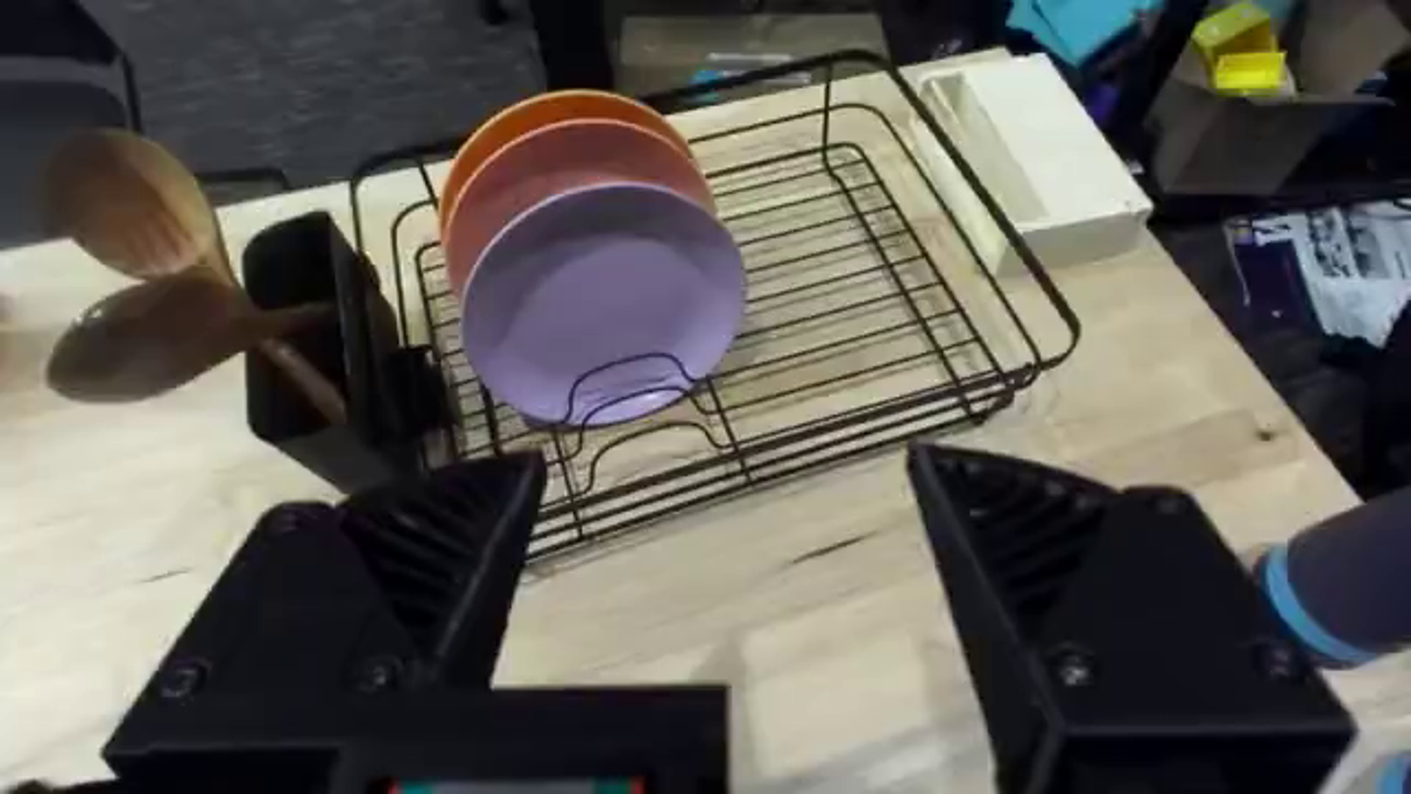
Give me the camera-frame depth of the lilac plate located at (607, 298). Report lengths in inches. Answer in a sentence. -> The camera is separated from the lilac plate located at (607, 298) by 19.9 in.
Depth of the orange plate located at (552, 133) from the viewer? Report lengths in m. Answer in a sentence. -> In this image, the depth of the orange plate located at (552, 133) is roughly 0.459 m.
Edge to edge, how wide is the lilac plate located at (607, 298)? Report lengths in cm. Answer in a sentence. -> The true width of the lilac plate located at (607, 298) is 17.4 cm.
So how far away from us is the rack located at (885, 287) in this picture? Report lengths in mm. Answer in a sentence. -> The rack located at (885, 287) sits 612 mm from the camera.
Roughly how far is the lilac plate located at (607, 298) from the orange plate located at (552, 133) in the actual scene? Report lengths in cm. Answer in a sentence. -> distance from the lilac plate located at (607, 298) to the orange plate located at (552, 133) is roughly 10.3 cm
